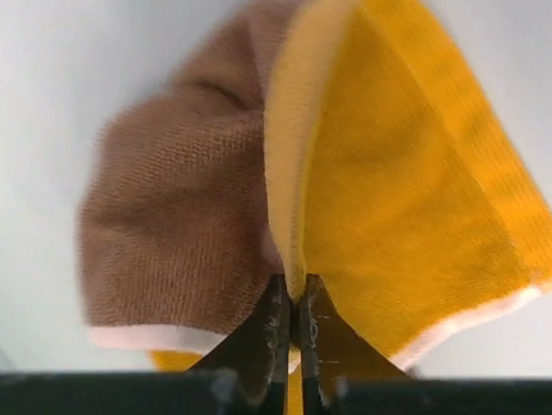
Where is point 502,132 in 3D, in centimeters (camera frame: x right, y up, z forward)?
(6.9, 2.3, 14.9)

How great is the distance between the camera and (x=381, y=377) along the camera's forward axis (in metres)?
0.08

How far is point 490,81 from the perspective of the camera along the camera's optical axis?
14.5 cm

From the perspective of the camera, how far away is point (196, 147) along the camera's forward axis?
153 millimetres

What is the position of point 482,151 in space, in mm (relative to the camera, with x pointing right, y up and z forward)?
(65, 18, 153)

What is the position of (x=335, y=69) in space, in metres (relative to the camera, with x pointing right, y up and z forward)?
(0.018, 0.042, 0.153)

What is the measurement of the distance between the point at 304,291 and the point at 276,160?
40 mm

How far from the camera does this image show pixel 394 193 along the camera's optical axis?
0.17 m

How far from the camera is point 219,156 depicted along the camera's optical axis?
0.15m

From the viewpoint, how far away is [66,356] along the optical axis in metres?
0.25

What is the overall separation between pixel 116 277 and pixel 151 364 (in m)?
0.10

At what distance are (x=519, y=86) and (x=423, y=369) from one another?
0.11m

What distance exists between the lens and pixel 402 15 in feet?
0.47

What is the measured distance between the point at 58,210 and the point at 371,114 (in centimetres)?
13.5

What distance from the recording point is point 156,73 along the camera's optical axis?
0.571 ft

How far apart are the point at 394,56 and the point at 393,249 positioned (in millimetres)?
65

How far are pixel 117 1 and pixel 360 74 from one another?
8.3 centimetres

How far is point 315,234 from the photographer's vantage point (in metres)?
0.17
